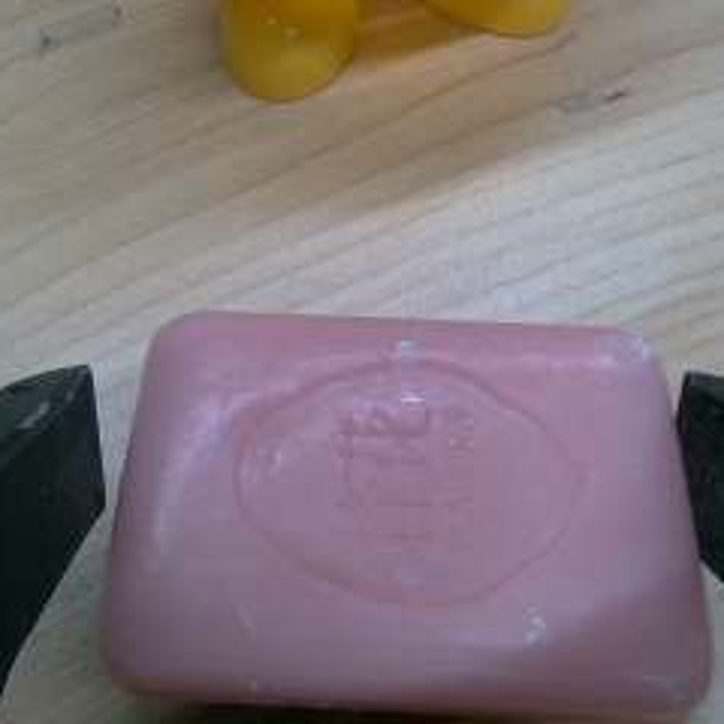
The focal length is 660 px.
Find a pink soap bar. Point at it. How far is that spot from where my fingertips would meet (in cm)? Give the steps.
Where the fingertips would meet: at (376, 399), depth ≈ 11.2 cm
Pink soap bar: at (402, 535), depth ≈ 7.3 cm
Ahead = object depth − fingertip depth = 7.3 − 11.2 = -3.9 cm
Right of the fingertips ≈ -0.1 cm
Down from the fingertips ≈ 1.3 cm
Straight-line distance = √(ahead² + right² + down²) = √((-3.9)² + (-0.1)² + 1.3²) = 4.1 cm
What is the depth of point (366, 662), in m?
0.069
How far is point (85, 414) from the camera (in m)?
0.088
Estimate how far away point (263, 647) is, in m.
0.069
